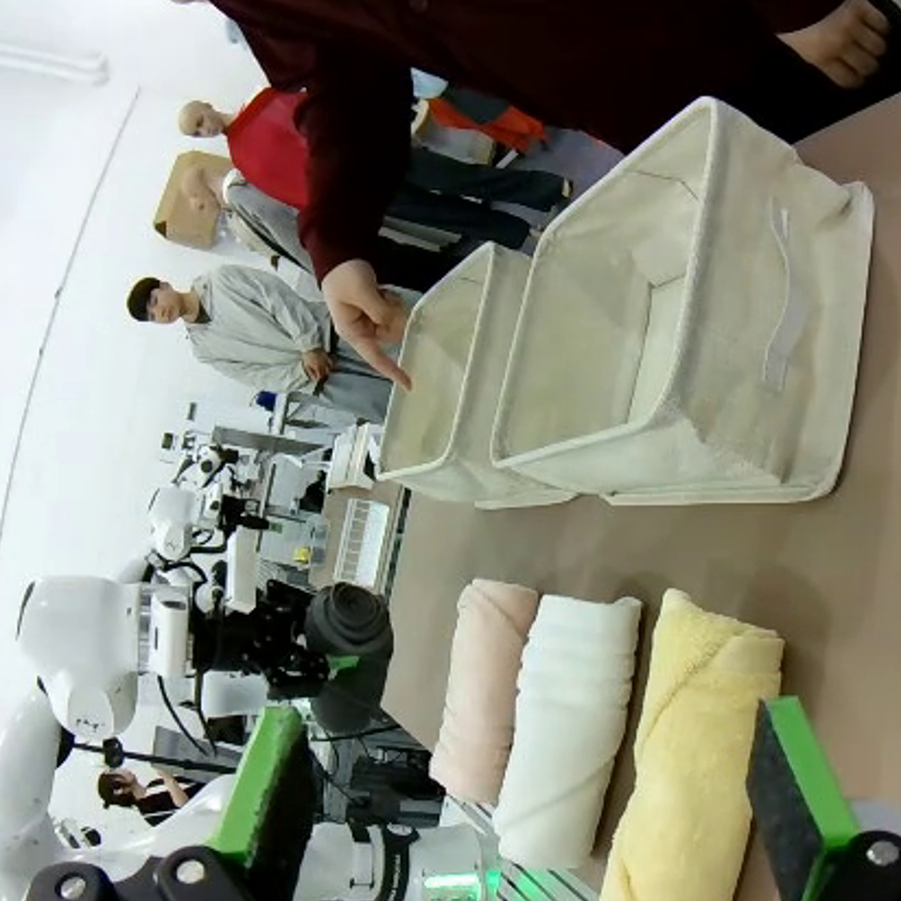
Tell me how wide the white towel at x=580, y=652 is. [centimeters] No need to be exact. approximately 8 centimetres
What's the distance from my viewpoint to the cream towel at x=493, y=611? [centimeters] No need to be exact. approximately 73 centimetres
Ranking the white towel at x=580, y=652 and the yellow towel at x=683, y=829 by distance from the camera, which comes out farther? the white towel
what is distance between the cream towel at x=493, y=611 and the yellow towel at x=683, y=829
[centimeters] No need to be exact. approximately 34 centimetres
